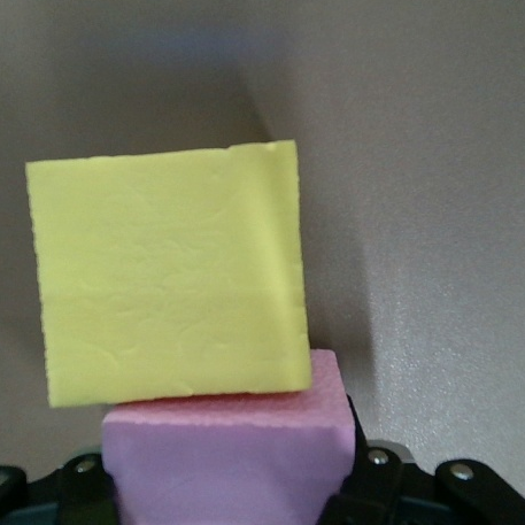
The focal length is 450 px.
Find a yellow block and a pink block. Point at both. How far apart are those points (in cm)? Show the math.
Yellow block: pixel (168, 252), depth: about 10.2 cm
Pink block: pixel (230, 458), depth: about 10.6 cm
Difference in the image plane: about 5.1 cm
Depth difference = 10.6 - 10.2 = 0.4 cm
Straight-line distance = sqrt(difference in the image plane^2 + depth difference^2) = sqrt(5.1^2 + 0.4^2) = 5.1 cm
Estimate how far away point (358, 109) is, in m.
0.159
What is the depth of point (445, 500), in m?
0.102
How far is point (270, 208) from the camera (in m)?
0.101
